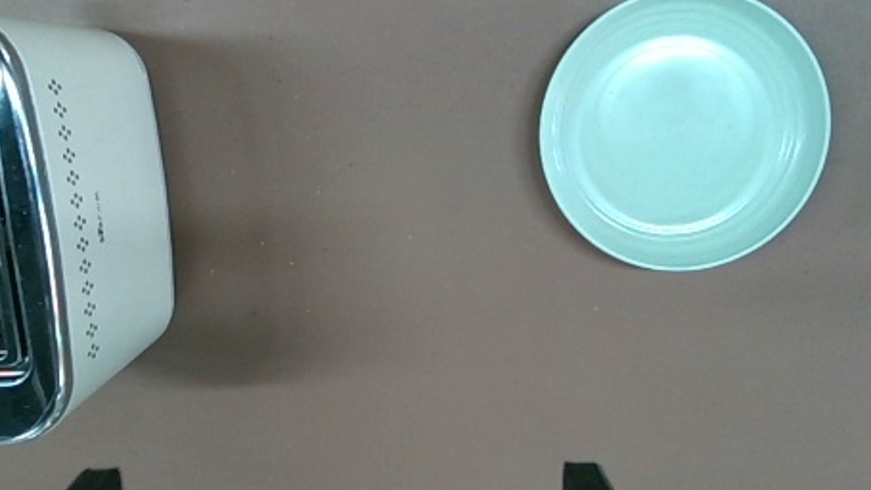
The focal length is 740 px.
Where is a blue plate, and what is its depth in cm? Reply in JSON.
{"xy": [688, 106], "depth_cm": 53.1}
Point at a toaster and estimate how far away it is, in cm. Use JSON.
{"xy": [20, 131], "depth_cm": 39.1}
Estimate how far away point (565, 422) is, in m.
0.582
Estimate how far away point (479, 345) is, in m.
0.578
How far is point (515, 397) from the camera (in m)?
0.582
